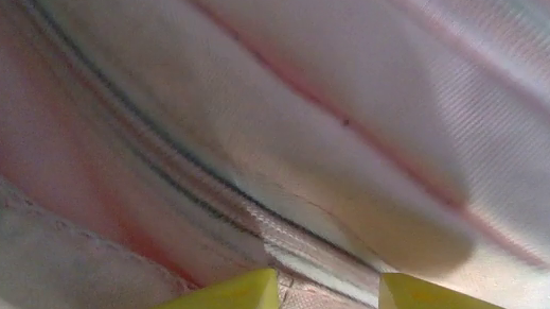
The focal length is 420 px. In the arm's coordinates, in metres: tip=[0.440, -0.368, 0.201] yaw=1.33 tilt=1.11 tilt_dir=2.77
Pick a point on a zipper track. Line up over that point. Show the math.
Zipper track: pixel (342, 274)
Going straight down, the gripper lands at: (319, 301)
Offset right in the picture ≈ 0.005 m
Offset up in the picture ≈ 0.005 m
Picture right, in the arm's axes = (cos(yaw), sin(yaw)) = (cos(1.33), sin(1.33)) = (0.238, 0.971)
Picture up, in the arm's axes = (-sin(yaw), cos(yaw)) = (-0.971, 0.238)
Move = offset right × picture right + offset up × picture up = 0.005 × (0.238, 0.971) + 0.005 × (-0.971, 0.238) = (-0.004, 0.006) m
Target = tip + move = (0.440, -0.368) + (-0.004, 0.006) = (0.436, -0.362) m
Length of the move = √((-0.004)² + 0.006²) = 0.007 m
Already lined up (within 0.02 m)? 0.007 < 0.02, so yes
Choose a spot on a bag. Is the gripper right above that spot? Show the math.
Bag: pixel (334, 84)
Going straight down, the gripper lands at: (319, 301)
Offset right in the picture ≈ -0.005 m (measured parallel to the ground, though from here the point appears right of the landing spot)
Offset up in the picture ≈ 0.038 m
Picture right, in the arm's axes = (cos(yaw), sin(yaw)) = (cos(1.33), sin(1.33)) = (0.238, 0.971)
Picture up, in the arm's axes = (-sin(yaw), cos(yaw)) = (-0.971, 0.238)
Move = offset right × picture right + offset up × picture up = -0.005 × (0.238, 0.971) + 0.038 × (-0.971, 0.238) = (-0.038, 0.004) m
Target = tip + move = (0.440, -0.368) + (-0.038, 0.004) = (0.402, -0.364) m
Length of the move = √((-0.038)² + 0.004²) = 0.038 m
Lined up (within 0.02 m)? 0.038 ≥ 0.02, so no
